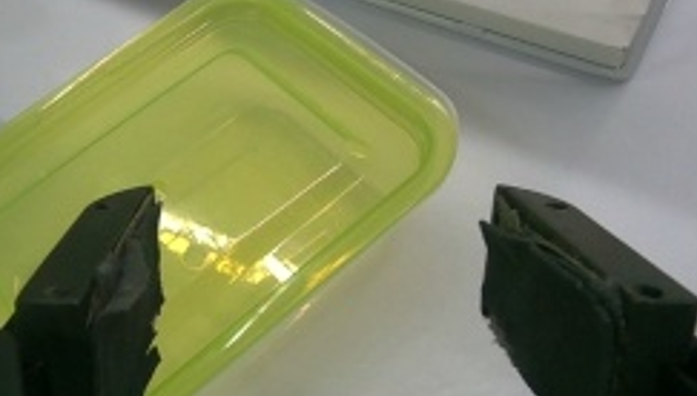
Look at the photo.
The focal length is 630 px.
- point (213, 10) camera depth: 208mm.
- depth at point (523, 317): 94mm.
- greater camera distance (point (675, 12), point (394, 342)): Point (675, 12).
- point (652, 334) depth from viewpoint: 75mm.
- camera range to point (196, 84): 199mm.
- 3D dist point (213, 10) to point (523, 317): 157mm.
